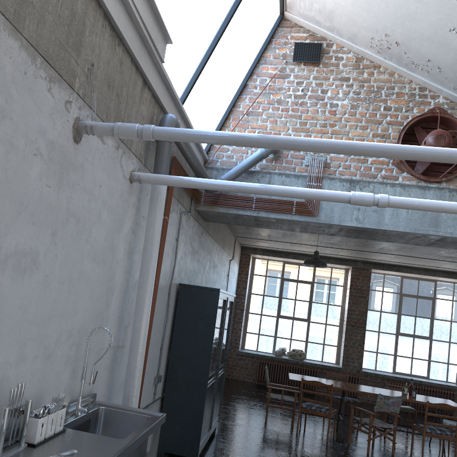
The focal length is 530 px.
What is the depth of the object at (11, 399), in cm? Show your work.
Edges: (13, 387), (10, 408)
Real size: about 11.0 cm
Size in the image = sqrt((13 - 10)^2 + (408 - 387)^2) = 21 px
Distance from the camera = focal length * real size / size in the image = 530 * 11.0 / 21 = 277.6 cm
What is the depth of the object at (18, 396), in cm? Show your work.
Edges: (21, 382), (15, 408)
Real size: about 14.2 cm
Size in the image = sqrt((21 - 15)^2 + (408 - 382)^2) = 27 px
Distance from the camera = focal length * real size / size in the image = 530 * 14.2 / 27 = 278.7 cm
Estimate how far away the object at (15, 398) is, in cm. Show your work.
Edges: (17, 384), (12, 409)
Real size: about 13.1 cm
Size in the image = sqrt((17 - 12)^2 + (409 - 384)^2) = 25 px
Distance from the camera = focal length * real size / size in the image = 530 * 13.1 / 25 = 277.7 cm
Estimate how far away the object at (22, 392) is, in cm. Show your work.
Edges: (24, 381), (18, 406)
Real size: about 13.6 cm
Size in the image = sqrt((24 - 18)^2 + (406 - 381)^2) = 26 px
Distance from the camera = focal length * real size / size in the image = 530 * 13.6 / 26 = 277.2 cm
